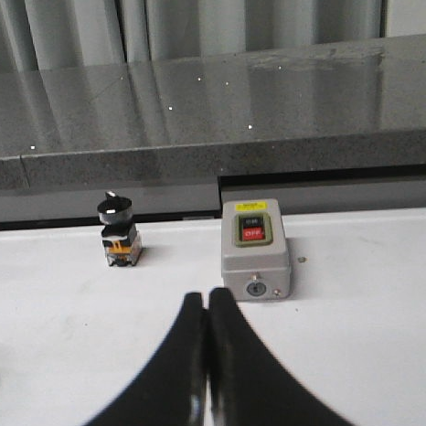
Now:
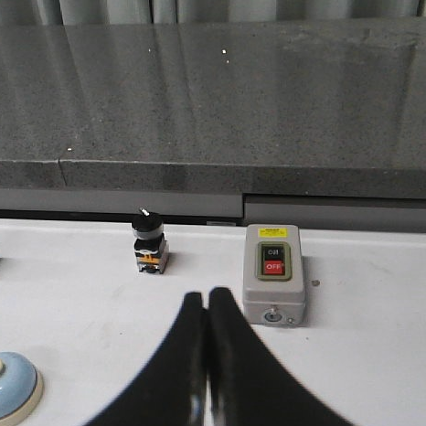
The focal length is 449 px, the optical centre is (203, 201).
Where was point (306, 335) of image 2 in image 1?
[295, 307]
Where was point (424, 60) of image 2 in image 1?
[392, 62]
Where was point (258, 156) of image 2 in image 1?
[230, 137]
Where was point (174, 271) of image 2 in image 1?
[147, 262]
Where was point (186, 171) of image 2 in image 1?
[155, 156]
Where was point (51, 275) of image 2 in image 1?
[11, 277]
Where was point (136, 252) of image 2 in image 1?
[104, 241]
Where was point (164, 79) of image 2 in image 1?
[135, 95]
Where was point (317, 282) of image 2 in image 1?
[304, 259]
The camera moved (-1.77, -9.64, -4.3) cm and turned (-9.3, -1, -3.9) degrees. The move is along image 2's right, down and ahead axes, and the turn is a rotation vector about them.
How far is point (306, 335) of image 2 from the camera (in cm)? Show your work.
In image 1: (295, 307)
Lens distortion: small
Without the rotation = (295, 307) rotated by (9.3, 1, 3.9) degrees = (296, 239)
Shift in y = 239 − 335 = -96 px
Pixels from centre = 239 − 201 = 38 px
Depth = (focal length × move down − pixels from centre × move ahead) ÷ shift = (449 × (-9.64) − 38 × (-4.3)) ÷ (-96) = (-4328.36 − (-163.4)) ÷ (-96) = -4164.96 ÷ (-96) = 43.4 cm
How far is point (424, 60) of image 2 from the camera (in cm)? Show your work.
In image 1: (392, 62)
Lens distortion: small
Without the rotation = (392, 62) rotated by (9.3, 1, 3.9) degrees = (426, -9)
Shift in y = -9 − 60 = -69 px
Pixels from centre = -9 − 201 = -210 px
Depth = (focal length × move down − pixels from centre × move ahead) ÷ shift = (449 × (-9.64) − (-210) × (-4.3)) ÷ (-69) = (-4328.36 − 903) ÷ (-69) = -5231.36 ÷ (-69) = 75.8 cm
